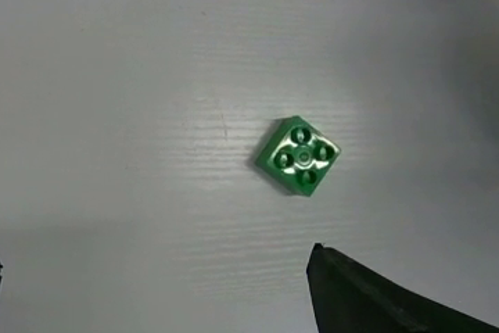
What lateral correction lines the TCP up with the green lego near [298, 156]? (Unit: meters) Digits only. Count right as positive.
0.073
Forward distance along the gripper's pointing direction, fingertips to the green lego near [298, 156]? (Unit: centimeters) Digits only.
11.9
